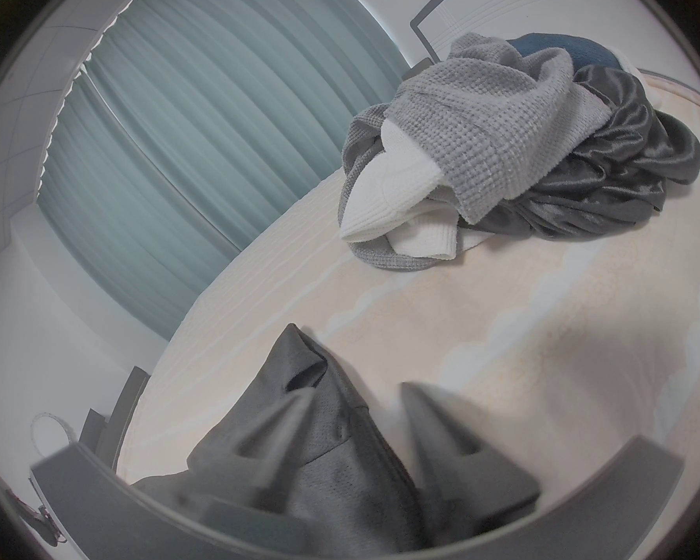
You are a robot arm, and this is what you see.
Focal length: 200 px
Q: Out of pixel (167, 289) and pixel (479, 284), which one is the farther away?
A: pixel (167, 289)
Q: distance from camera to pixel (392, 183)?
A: 10.8 centimetres
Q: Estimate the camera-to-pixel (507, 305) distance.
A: 8.2 centimetres
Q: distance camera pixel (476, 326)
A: 8.7 centimetres
